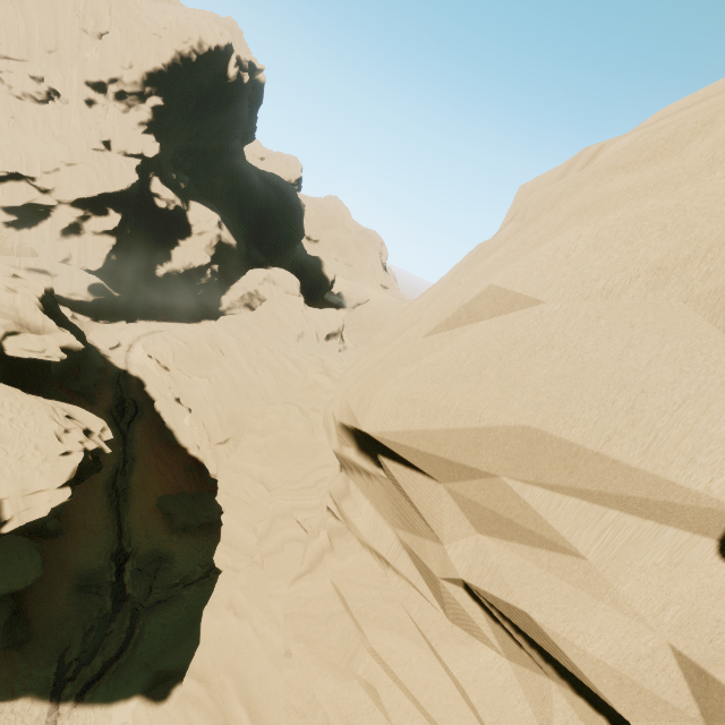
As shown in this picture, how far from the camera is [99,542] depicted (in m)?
30.5

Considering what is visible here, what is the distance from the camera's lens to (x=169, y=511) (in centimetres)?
3516

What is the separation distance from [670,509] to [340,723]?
5885mm

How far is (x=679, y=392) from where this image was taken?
2.37 metres

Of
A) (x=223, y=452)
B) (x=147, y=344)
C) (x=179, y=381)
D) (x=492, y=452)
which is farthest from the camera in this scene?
(x=147, y=344)

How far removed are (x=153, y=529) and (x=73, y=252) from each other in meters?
39.1

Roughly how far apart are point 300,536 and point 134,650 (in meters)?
24.2

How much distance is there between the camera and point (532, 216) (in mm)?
4062

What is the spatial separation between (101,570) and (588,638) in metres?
37.7

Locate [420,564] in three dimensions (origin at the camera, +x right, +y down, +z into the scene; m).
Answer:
(0.79, 2.75, 4.94)

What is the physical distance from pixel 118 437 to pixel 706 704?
45707mm

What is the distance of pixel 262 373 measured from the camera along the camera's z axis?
4281 cm

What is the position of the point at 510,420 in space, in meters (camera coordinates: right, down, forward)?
(1.25, 0.49, 3.06)

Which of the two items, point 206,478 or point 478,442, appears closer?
point 478,442

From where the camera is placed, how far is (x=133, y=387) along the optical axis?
43.9 m

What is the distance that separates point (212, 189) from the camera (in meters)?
67.3

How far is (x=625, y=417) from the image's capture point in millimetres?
2529

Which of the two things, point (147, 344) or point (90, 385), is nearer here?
point (90, 385)

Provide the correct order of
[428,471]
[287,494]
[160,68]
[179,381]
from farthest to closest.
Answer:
1. [160,68]
2. [179,381]
3. [287,494]
4. [428,471]

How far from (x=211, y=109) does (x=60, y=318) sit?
43566 millimetres

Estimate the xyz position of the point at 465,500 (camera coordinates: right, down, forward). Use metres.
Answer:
(1.08, 1.45, 3.82)

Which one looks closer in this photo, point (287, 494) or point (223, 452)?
point (287, 494)

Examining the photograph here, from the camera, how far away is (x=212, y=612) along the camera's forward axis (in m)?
12.1
